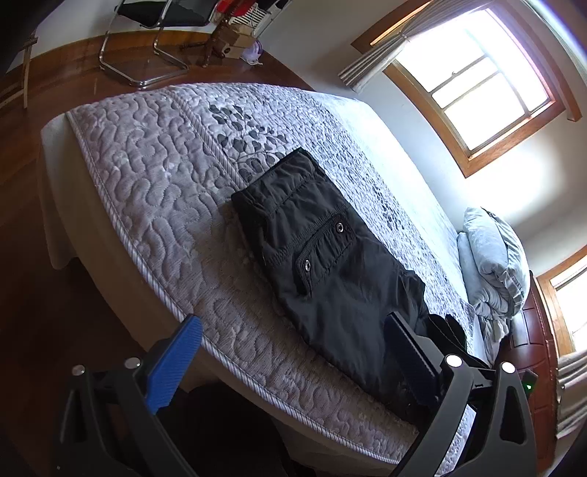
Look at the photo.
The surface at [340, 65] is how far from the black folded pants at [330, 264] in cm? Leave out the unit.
237.5
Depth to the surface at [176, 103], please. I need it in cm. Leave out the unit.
25.9
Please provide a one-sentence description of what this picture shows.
The picture shows a dark garment laid out on a bed with a quilted cover in a room with slanted windows, with parts of a gripper visible at the lower edge.
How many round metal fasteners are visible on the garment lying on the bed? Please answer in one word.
Two
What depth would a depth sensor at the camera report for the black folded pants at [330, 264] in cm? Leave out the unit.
27.5
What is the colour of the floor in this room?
Dark reddish brown
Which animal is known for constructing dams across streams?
The beaver
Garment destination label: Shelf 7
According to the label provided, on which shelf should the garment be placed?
The garment should be placed on shelf 7.
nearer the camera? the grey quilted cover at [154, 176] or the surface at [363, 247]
grey quilted cover at [154, 176]
